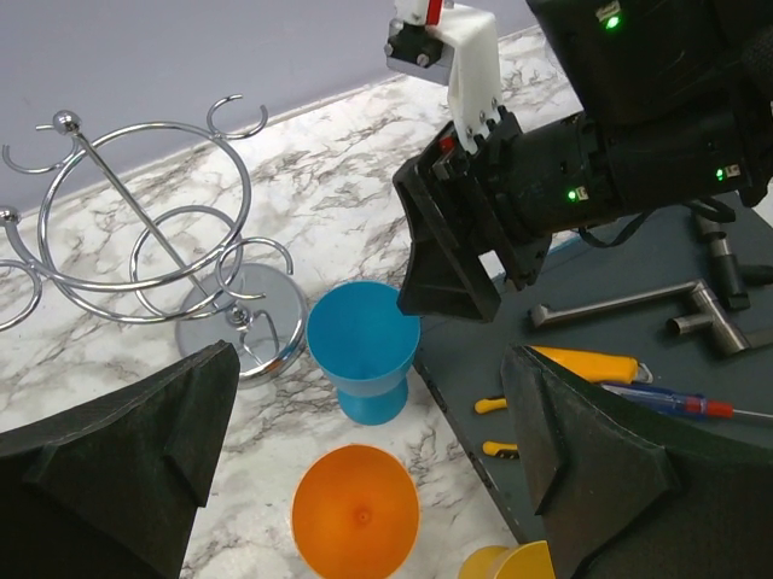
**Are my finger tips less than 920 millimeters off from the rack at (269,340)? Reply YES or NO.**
YES

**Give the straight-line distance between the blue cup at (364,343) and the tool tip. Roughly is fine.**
0.26 meters

